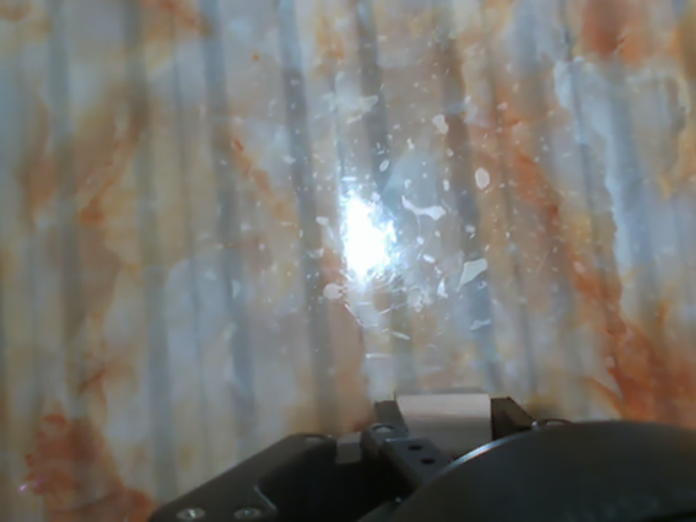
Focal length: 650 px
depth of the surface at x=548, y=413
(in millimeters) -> ~357 millimeters
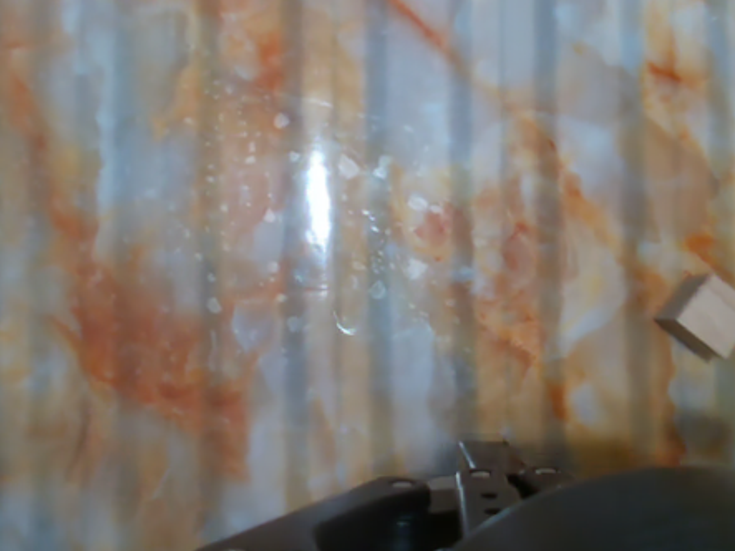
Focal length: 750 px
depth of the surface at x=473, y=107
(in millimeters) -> ~403 millimeters
